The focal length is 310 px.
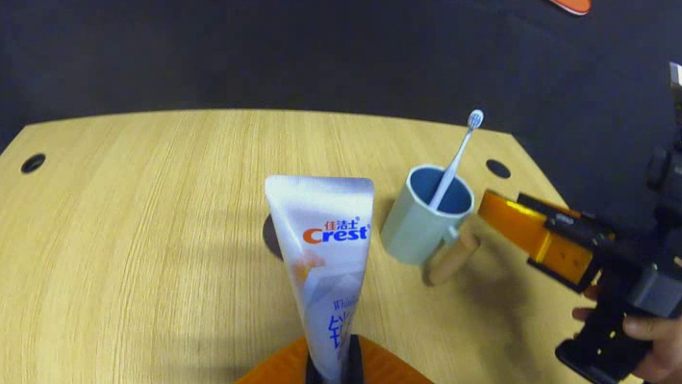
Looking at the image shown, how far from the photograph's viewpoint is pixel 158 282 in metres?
0.263

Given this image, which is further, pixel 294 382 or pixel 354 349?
pixel 354 349

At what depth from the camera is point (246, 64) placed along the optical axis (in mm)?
424

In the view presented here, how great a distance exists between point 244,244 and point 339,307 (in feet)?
0.806

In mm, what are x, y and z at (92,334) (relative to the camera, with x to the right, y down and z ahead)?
(-253, 160, 203)

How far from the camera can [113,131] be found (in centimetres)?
41.5

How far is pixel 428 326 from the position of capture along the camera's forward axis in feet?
0.921

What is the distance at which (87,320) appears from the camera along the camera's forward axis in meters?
0.212

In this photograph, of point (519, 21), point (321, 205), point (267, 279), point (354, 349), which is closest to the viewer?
point (321, 205)

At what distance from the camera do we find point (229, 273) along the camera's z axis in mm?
288

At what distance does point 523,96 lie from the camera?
0.498 meters

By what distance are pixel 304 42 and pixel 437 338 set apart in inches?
18.28

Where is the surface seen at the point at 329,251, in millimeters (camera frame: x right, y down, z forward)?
(-3, 20, 89)

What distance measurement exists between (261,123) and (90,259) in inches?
13.31

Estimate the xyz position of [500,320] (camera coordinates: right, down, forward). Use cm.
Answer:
(18.7, 16.7, 29.4)

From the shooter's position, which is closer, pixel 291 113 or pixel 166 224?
pixel 166 224

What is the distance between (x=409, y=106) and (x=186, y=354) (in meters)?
0.527

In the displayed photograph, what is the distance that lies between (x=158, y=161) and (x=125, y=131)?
0.129 metres

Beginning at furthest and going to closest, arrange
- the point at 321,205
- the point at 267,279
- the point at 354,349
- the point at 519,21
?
the point at 519,21, the point at 267,279, the point at 354,349, the point at 321,205

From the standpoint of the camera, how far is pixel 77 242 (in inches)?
10.54

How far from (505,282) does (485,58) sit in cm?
39.9

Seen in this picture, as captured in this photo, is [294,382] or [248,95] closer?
[294,382]

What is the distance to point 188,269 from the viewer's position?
280 mm
